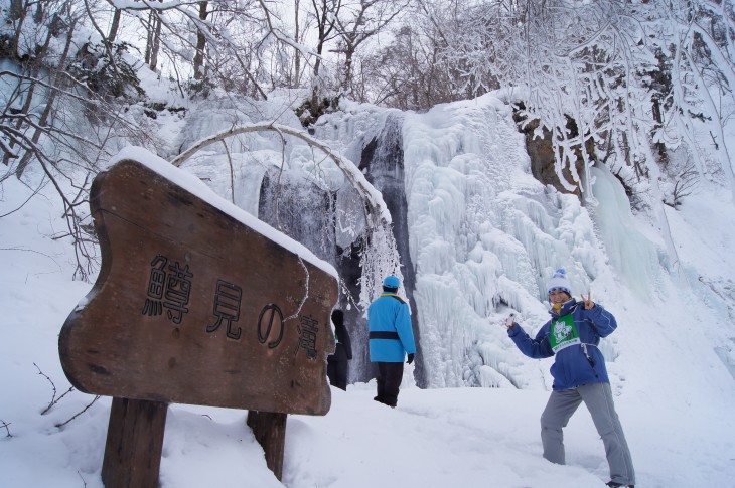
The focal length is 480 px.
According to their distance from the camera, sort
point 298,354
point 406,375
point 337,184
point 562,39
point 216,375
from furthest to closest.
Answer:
point 337,184 > point 406,375 > point 562,39 > point 298,354 > point 216,375

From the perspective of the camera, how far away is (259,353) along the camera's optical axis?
5.45ft

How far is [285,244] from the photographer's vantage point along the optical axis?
6.01 feet

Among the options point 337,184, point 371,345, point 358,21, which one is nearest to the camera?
point 371,345

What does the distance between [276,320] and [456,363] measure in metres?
4.76

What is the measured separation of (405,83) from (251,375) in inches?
461

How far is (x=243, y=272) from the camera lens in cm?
162

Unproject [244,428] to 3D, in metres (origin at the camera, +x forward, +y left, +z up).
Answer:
(1.91, 0.49, -0.73)

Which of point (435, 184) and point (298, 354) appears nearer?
point (298, 354)

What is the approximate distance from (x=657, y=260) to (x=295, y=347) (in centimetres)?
753

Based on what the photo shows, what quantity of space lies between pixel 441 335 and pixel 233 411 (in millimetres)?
4406

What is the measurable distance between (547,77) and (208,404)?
9.65 ft

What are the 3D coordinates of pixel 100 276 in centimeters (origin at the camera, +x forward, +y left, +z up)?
(119, 66, -8)

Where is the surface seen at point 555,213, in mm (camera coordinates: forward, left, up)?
(7648, -2984, 480)

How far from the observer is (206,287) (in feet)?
4.83

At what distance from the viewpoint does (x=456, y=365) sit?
6.09 metres

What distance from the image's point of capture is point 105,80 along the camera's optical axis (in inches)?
332

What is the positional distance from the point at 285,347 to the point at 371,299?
10.3ft

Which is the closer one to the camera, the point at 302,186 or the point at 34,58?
the point at 34,58

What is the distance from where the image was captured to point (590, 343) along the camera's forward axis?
8.84ft

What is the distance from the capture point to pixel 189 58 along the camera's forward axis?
3.30 metres

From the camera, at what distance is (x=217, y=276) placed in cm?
151

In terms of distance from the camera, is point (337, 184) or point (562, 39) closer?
point (562, 39)
